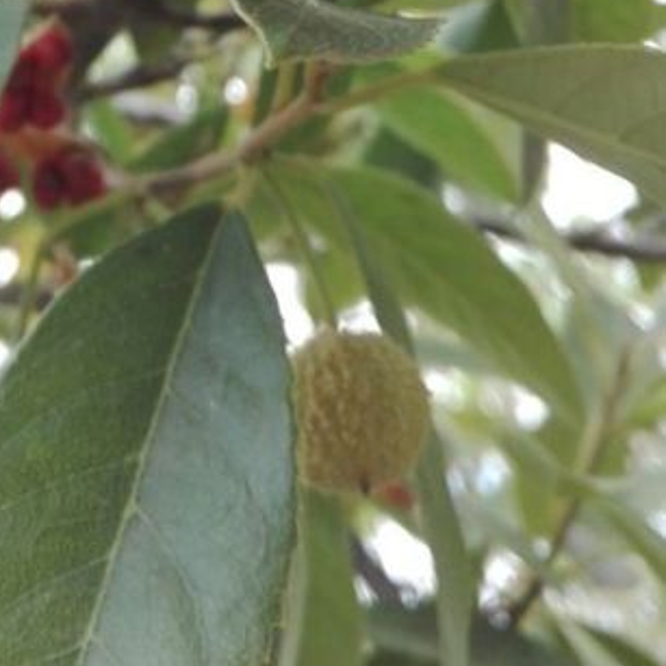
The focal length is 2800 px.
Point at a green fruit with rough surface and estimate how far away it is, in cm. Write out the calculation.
Pixel: (356, 411)
Opposite edges: (350, 333), (365, 491)
Apparent size = sqrt((365 - 350)**2 + (491 - 333)**2) = 159 px
True size ~ 1.5 cm
Depth = focal length * true size / apparent size = 2800 * 1.5 / 159 = 26.4 cm
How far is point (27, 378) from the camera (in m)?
0.251
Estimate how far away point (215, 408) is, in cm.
24.7
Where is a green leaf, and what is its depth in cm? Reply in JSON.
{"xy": [430, 517], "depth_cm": 26.6}
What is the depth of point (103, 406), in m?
0.249
